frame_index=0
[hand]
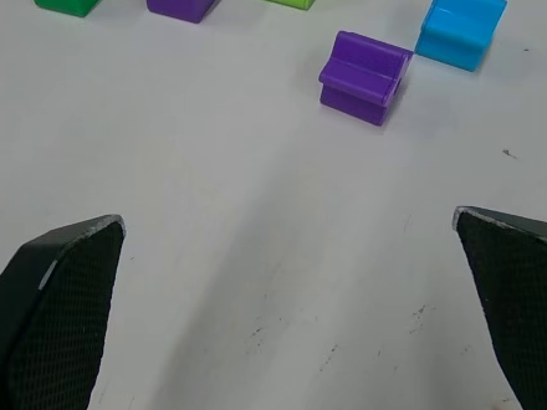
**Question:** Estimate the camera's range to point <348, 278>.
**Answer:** Relative to the camera, point <348, 278> sits at a depth of 0.175 m.

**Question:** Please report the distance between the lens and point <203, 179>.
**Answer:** Point <203, 179> appears at a camera distance of 0.194 m.

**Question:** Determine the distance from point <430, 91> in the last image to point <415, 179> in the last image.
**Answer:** A string stretched from point <430, 91> in the last image to point <415, 179> in the last image would measure 0.056 m.

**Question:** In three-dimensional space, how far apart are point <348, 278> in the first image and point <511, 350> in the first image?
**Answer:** From point <348, 278> in the first image to point <511, 350> in the first image it is 0.090 m.

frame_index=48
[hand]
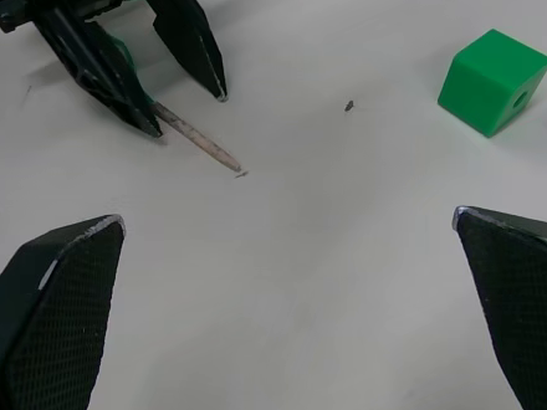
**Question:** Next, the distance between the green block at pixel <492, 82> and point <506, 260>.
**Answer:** The 3D distance between the green block at pixel <492, 82> and point <506, 260> comes to 0.133 m.

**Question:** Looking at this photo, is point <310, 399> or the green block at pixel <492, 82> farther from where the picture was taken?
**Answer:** From the camera's viewpoint, the farther of point <310, 399> and the green block at pixel <492, 82> is the green block at pixel <492, 82>.

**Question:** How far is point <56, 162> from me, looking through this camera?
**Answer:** The depth of point <56, 162> is 0.203 m.

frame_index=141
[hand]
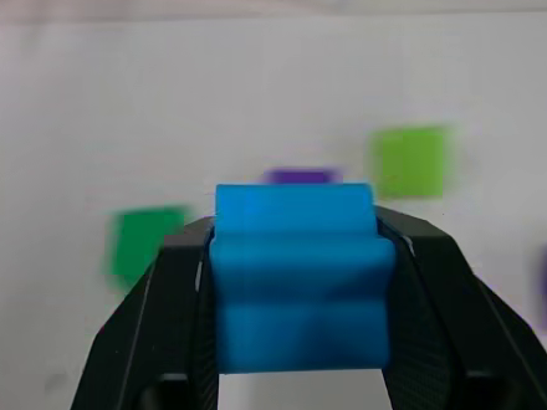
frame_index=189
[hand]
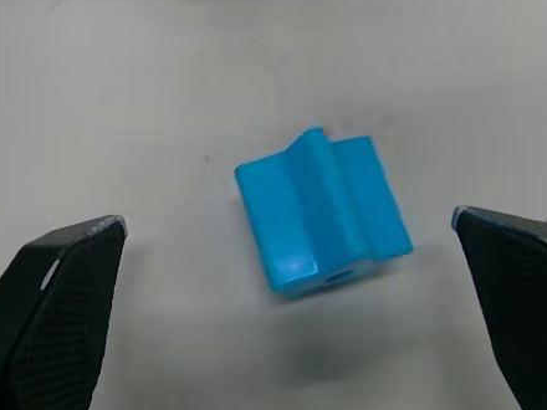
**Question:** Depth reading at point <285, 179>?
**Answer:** The scene depth at point <285, 179> is 0.108 m.

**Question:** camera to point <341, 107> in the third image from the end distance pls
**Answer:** Seen from the camera, point <341, 107> in the third image from the end lies at a depth of 0.222 m.

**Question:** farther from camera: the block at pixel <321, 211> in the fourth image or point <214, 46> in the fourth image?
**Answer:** Of the two, the block at pixel <321, 211> in the fourth image and point <214, 46> in the fourth image, the farther is point <214, 46> in the fourth image.

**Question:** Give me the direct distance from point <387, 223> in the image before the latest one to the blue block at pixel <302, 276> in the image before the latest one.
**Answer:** The direct distance between point <387, 223> in the image before the latest one and the blue block at pixel <302, 276> in the image before the latest one works out to 0.018 m.

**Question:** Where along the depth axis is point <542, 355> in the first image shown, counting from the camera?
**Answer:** The camera is separated from point <542, 355> in the first image shown by 0.078 m.

